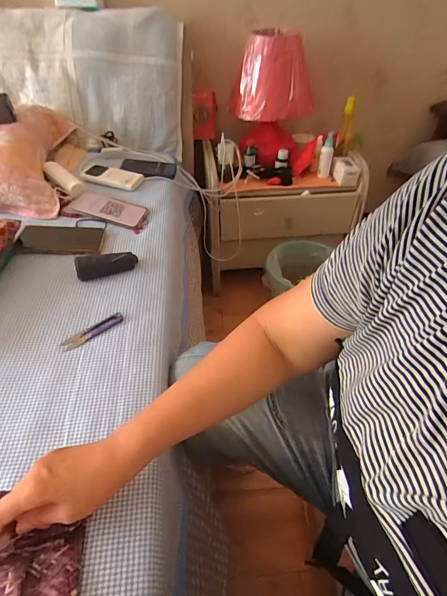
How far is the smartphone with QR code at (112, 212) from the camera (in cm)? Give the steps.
Edge pixels: (72, 200), (146, 220)
Physical span ≈ 17.3 cm
Span in pixels = √((146 − 72)² + (220 − 200)²) = 77 px
Focal length ≈ 350 px
Distance from the camera = focal length × physical span / span in pixels = 350 × 17.3 / 77 = 78.6 cm
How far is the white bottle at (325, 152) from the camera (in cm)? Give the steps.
Edge pixels: (329, 132), (322, 178)
Physical span ≈ 14.9 cm
Span in pixels = √((329 − 322)² + (178 − 132)²) = 47 px
Distance from the camera = focal length × physical span / span in pixels = 350 × 14.9 / 47 = 111.0 cm
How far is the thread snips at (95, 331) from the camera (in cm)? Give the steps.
Edge pixels: (62, 348), (123, 316)
Physical span ≈ 11.1 cm
Span in pixels = √((123 − 62)² + (348 − 316)²) = 69 px
Distance from the camera = focal length × physical span / span in pixels = 350 × 11.1 / 69 = 56.3 cm
